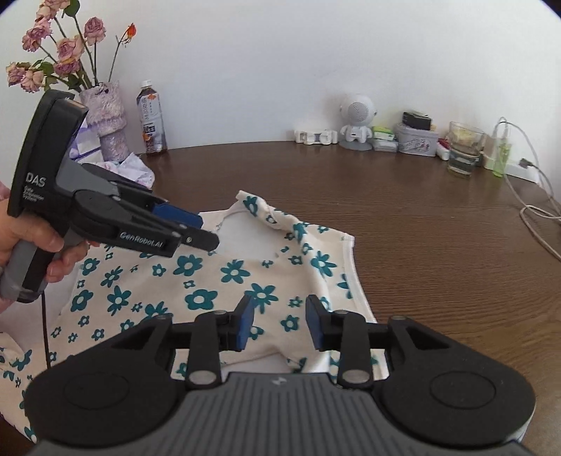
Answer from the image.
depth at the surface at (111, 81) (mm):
555
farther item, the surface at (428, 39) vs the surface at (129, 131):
surface at (129, 131)
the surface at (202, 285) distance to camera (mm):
244
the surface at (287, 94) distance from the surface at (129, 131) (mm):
473
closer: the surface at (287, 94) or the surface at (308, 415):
surface at (308, 415)
